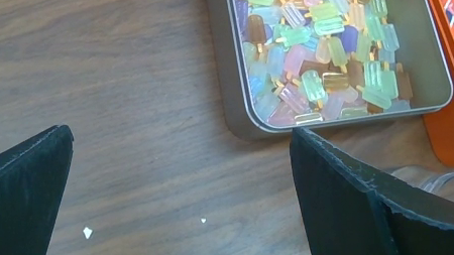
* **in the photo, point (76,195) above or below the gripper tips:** below
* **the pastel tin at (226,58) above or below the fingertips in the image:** above
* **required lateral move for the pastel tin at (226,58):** right
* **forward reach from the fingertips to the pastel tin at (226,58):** 141 millimeters
